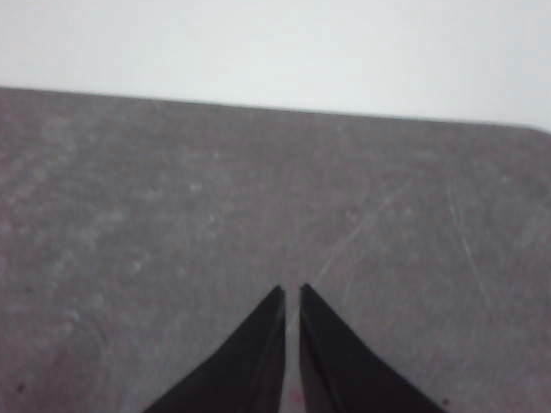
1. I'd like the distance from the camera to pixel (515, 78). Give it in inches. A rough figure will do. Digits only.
27
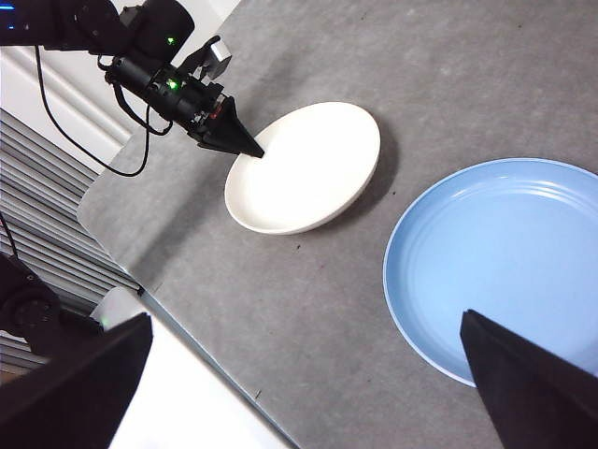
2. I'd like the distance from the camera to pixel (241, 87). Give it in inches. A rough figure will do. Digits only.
27
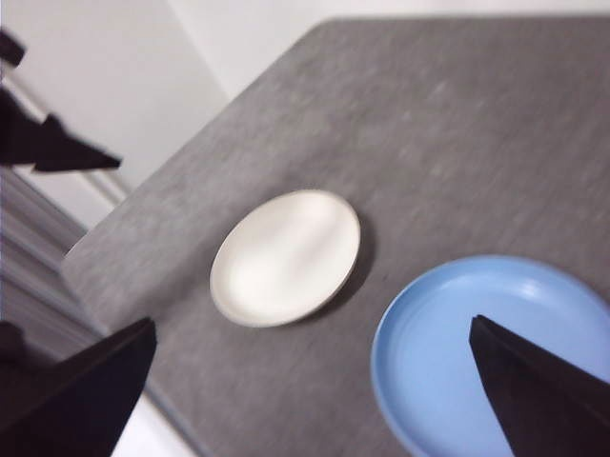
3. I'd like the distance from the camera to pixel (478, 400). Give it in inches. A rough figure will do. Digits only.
14
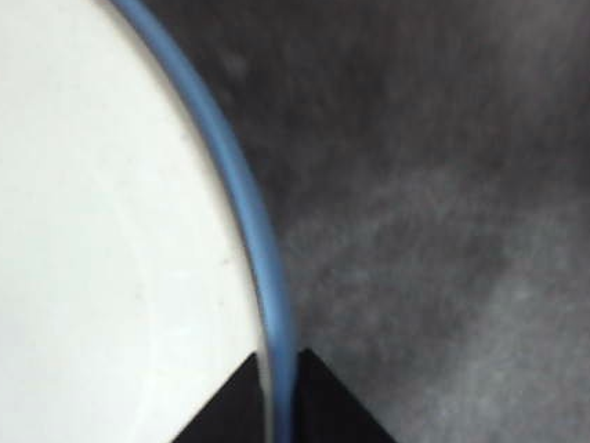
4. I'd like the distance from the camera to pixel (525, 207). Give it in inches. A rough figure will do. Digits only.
6
